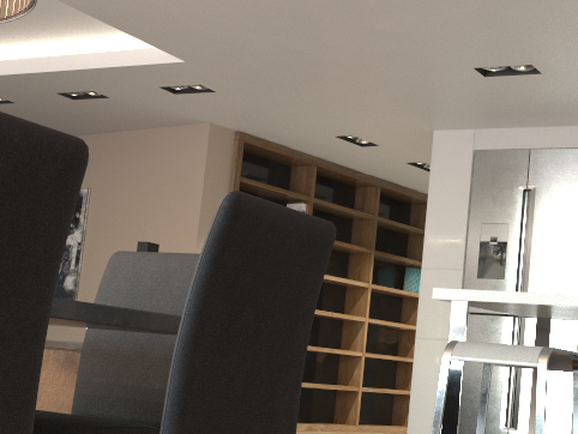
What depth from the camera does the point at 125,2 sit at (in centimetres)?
576

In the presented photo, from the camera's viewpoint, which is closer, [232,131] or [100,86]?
[100,86]

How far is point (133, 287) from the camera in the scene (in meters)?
3.09

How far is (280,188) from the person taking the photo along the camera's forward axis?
350 inches

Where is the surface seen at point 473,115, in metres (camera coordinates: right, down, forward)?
(1.27, -0.70, 7.22)

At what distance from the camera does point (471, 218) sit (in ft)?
24.6

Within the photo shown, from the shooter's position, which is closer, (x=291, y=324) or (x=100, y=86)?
(x=291, y=324)

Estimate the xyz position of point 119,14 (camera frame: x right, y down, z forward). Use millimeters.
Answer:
(-921, -1109, 5974)

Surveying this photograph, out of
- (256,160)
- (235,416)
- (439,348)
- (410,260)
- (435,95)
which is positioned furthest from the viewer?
(410,260)

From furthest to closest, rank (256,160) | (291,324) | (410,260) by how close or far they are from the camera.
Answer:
(410,260) > (256,160) > (291,324)

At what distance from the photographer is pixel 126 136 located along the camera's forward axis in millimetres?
9048

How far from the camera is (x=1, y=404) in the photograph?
4.87 feet

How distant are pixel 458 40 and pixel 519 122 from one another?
1.75 metres

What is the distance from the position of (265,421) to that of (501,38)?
3983 mm

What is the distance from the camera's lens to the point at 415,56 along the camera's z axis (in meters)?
6.07

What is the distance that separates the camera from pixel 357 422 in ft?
31.5

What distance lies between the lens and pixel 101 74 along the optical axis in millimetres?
7310

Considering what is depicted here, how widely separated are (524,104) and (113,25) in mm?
2622

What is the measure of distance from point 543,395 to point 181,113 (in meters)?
5.50

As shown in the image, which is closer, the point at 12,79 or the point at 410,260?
the point at 12,79

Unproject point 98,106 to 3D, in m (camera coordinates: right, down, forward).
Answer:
(-1.43, -0.84, 8.25)

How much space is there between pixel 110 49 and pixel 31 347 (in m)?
5.95

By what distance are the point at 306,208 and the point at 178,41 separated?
309 cm
